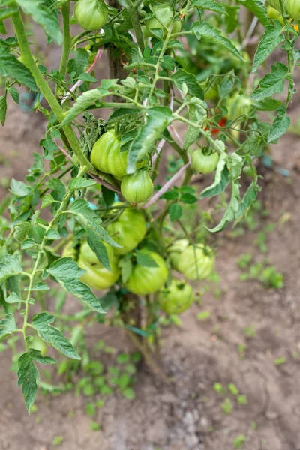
Question: Judging by the image, how wide do you think the ripening tomato at (127,230) is, in m?
Answer: 0.05

Question: Tell me the distance from the camera to the green tomato at (95,266). Give it in m.
Answer: 0.88

Question: Grasp planning: width of the green tomato at (95,266), in m?
Answer: 0.07

Question: Estimate the camera's range to the unripe tomato fruit at (110,155). Give it in m.
Answer: 0.71

